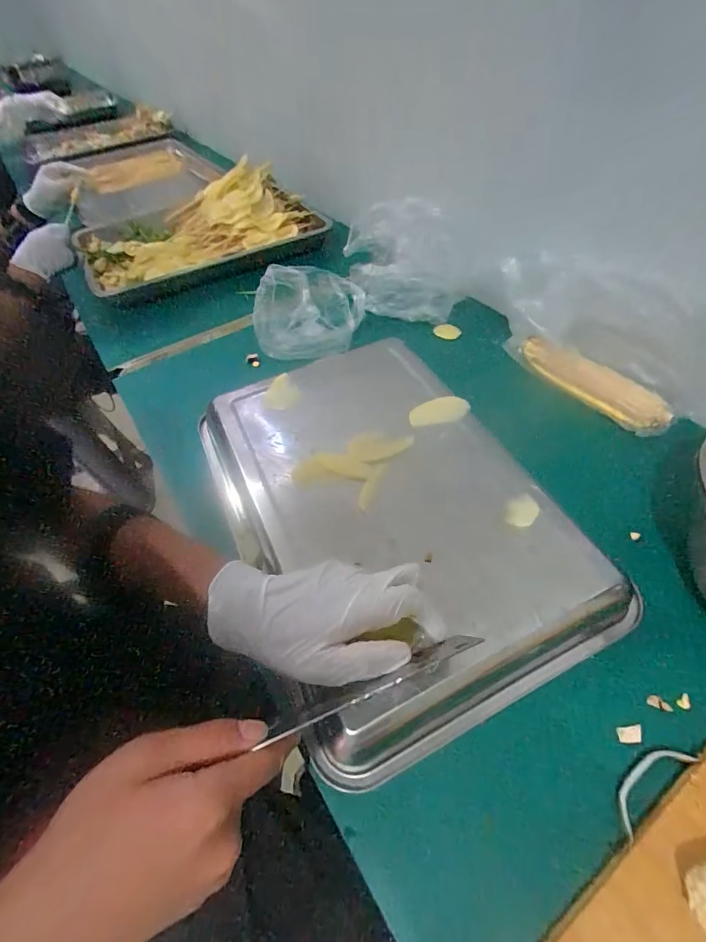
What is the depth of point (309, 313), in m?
0.63
